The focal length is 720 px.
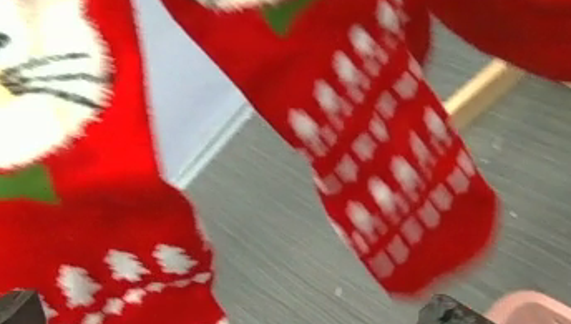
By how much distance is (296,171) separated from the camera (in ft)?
2.11

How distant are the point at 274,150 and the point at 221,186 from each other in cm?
6.1

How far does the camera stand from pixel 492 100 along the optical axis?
58.9 cm

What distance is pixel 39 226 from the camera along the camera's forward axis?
6.91 inches

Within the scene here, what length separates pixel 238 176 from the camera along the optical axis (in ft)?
2.22

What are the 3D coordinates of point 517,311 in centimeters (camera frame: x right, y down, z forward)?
(12.4, 8.1, 38.9)

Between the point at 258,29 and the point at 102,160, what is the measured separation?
0.12 metres

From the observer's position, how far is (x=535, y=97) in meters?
0.57

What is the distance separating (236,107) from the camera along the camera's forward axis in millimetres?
748

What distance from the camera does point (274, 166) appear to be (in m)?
0.66

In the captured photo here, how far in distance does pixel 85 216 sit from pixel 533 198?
0.41 meters

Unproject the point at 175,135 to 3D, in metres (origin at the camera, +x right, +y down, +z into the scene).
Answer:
(-0.119, -0.027, 0.770)

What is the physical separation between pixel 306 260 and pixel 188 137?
237 mm

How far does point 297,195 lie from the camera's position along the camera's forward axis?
2.053 ft

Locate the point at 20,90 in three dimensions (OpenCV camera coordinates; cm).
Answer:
(-6.1, -1.6, 16.3)

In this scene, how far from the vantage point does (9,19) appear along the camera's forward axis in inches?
6.28
